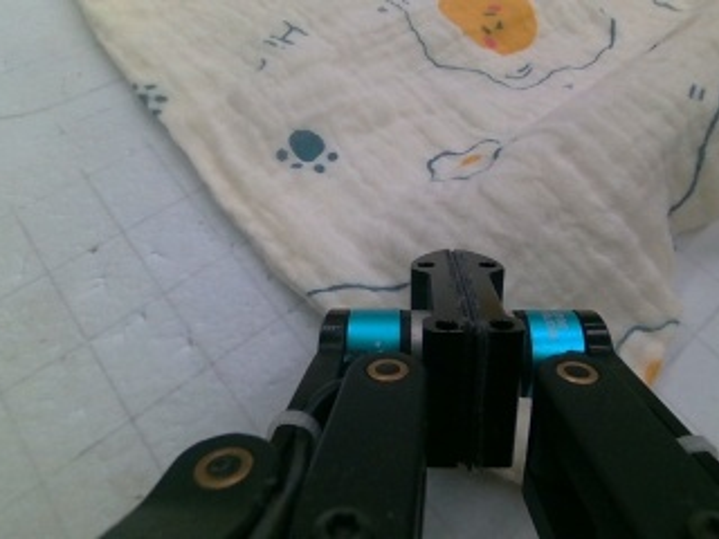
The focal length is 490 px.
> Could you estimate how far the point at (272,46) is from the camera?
17.6 cm.
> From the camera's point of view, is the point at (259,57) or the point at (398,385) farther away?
The point at (259,57).
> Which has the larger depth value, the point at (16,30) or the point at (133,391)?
The point at (16,30).
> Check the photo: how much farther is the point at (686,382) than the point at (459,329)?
3.8 cm.
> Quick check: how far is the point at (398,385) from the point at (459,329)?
1.5 cm.
